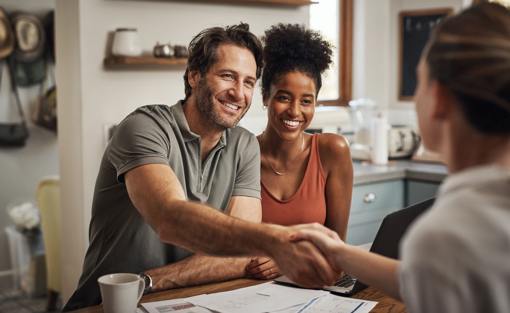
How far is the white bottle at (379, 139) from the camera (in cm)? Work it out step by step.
Endpoints: (379, 113), (379, 165)
Actual size ≈ 35.8 cm
Size in the image = 165 - 113 = 52 px
Focal length ≈ 490 px
Depth = focal length * actual size / size in the image = 490 * 35.8 / 52 = 337.3 cm
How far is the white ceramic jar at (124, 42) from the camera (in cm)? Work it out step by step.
Endpoints: (111, 48), (141, 48)
Actual size ≈ 15.6 cm
Size in the image = 141 - 111 = 30 px
Depth = focal length * actual size / size in the image = 490 * 15.6 / 30 = 254.8 cm
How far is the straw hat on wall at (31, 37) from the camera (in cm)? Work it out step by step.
Endpoints: (27, 13), (29, 61)
Actual size ≈ 38.5 cm
Size in the image = sqrt((29 - 27)^2 + (61 - 13)^2) = 48 px
Depth = focal length * actual size / size in the image = 490 * 38.5 / 48 = 393.0 cm
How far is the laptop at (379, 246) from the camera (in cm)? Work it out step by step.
Endpoints: (284, 283), (435, 197)
Actual size ≈ 42.4 cm
Size in the image = sqrt((435 - 284)^2 + (283 - 197)^2) = 174 px
Depth = focal length * actual size / size in the image = 490 * 42.4 / 174 = 119.4 cm
